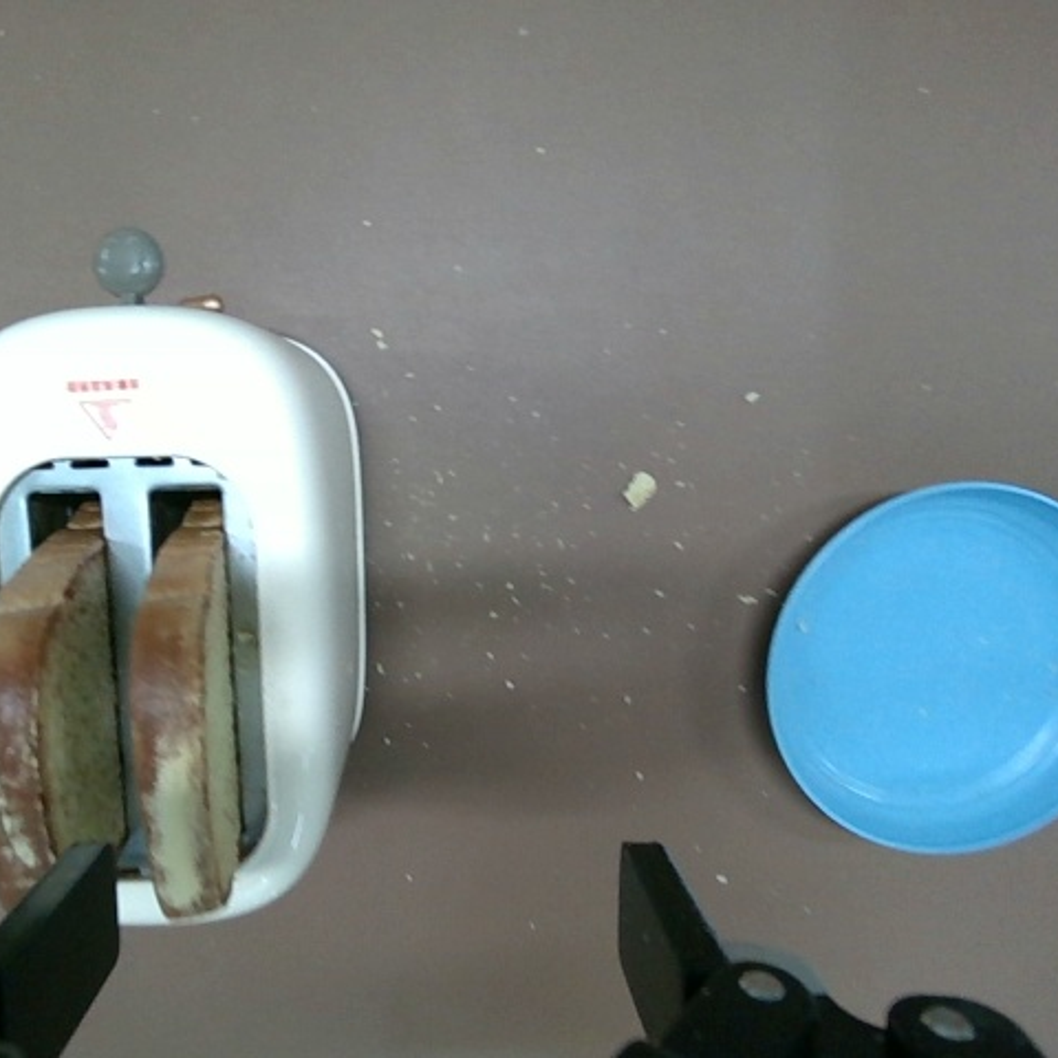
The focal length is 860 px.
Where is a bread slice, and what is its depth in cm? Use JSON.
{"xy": [179, 673], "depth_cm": 22.1}
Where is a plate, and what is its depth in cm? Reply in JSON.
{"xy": [948, 640], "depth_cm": 45.6}
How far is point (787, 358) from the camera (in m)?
0.439
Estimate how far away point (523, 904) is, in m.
0.479
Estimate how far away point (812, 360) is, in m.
0.439
